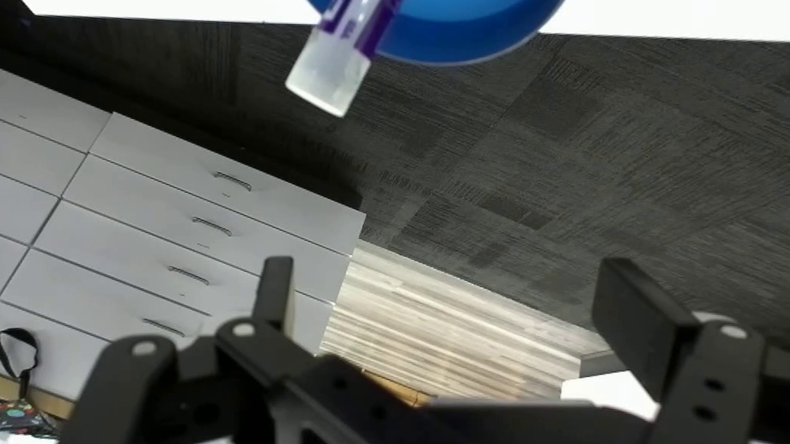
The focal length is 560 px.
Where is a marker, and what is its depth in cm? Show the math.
Position in the image: (363, 22)
Endpoints: (329, 3), (384, 30)
Span in the image = √((384 − 329)² + (30 − 3)²) = 61 px
Physical span ≈ 1.7 cm
Depth = focal length × physical span ÷ span in the image = 560 × 1.7 ÷ 61 = 15.6 cm
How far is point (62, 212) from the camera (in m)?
1.552
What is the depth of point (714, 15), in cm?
21.8
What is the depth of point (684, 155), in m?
1.211
